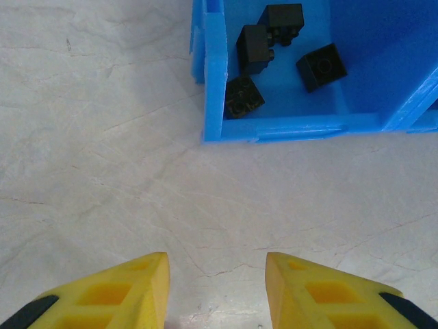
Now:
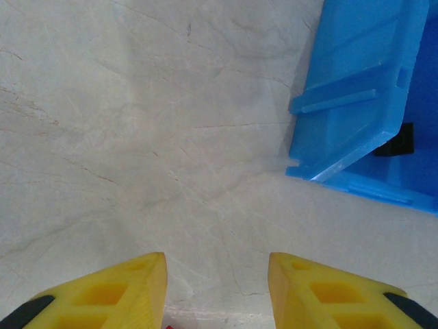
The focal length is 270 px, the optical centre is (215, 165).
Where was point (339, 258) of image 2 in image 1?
[309, 212]
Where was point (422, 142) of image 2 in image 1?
[351, 60]
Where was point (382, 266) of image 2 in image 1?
[368, 206]
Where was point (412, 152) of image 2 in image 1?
[346, 74]
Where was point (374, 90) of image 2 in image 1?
[197, 27]
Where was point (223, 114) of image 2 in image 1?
[127, 109]
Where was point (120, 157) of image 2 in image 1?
[43, 179]
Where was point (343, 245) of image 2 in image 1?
[309, 197]
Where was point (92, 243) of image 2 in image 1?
[42, 264]
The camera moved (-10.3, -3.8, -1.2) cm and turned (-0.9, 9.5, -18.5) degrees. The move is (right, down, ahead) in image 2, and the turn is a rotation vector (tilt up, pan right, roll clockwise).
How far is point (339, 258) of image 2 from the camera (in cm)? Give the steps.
Match in image 1: (309, 212)
Lens distortion: small
Corrected for the turn = (309, 212) rotated by (0.9, -9.5, 18.5) degrees = (244, 225)
Shift in x = 244 - 339 = -95 px
Pixels from centre = 244 - 215 = 29 px
Depth = (focal length × move right - pixels from centre × move ahead) / shift = (270 × (-10.3) - 29 × (-1.2)) / (-95) = (-2781 - (-34.8)) / (-95) = -2746.2 / (-95) = 28.9 cm
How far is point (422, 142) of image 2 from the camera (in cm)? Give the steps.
Match in image 1: (351, 60)
Lens distortion: small
Corrected for the turn = (351, 60) rotated by (0.9, -9.5, 18.5) degrees = (324, 102)
Shift in x = 324 - 422 = -98 px
Pixels from centre = 324 - 215 = 109 px
Depth = (focal length × move right - pixels from centre × move ahead) / shift = (270 × (-10.3) - 109 × (-1.2)) / (-98) = (-2781 - (-130.8)) / (-98) = -2650.2 / (-98) = 27.0 cm
